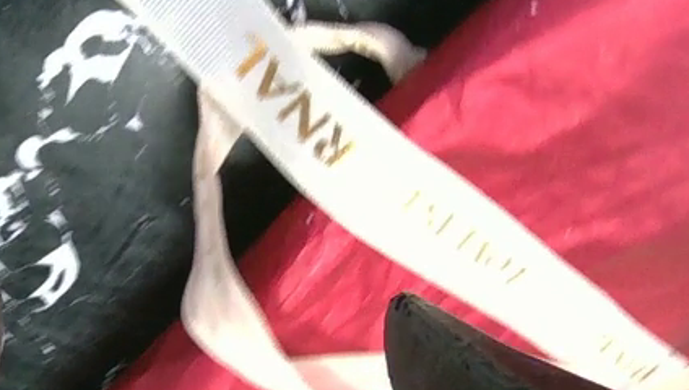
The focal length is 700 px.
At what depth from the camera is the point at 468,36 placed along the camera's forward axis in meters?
0.166

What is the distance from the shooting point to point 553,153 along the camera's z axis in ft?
0.599

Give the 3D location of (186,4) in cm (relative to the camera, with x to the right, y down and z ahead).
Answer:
(-3.7, -4.4, 15.9)

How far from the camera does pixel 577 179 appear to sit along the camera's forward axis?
189 mm

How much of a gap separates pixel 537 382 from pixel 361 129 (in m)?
0.083

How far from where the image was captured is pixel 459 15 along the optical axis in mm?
186

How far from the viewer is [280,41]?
0.548ft

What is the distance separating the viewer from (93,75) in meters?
0.165

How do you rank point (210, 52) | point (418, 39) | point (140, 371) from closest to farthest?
point (210, 52)
point (418, 39)
point (140, 371)

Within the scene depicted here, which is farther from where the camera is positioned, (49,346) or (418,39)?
(49,346)

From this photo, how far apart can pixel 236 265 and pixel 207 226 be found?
0.022 metres

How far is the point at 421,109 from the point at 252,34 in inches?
1.68

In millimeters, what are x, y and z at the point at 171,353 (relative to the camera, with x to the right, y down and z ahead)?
(-51, 47, 200)

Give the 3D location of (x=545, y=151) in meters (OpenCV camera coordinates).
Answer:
(0.047, -0.010, 0.182)

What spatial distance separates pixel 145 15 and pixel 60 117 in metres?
0.035

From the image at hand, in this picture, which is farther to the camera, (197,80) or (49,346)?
(49,346)

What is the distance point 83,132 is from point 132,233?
0.038m

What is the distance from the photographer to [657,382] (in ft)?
0.865

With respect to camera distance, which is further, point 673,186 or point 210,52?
point 673,186

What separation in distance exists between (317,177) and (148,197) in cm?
5.3

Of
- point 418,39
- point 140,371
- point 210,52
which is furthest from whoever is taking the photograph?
point 140,371

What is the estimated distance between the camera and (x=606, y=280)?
22.5 cm

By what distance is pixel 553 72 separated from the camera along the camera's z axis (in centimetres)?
16.6
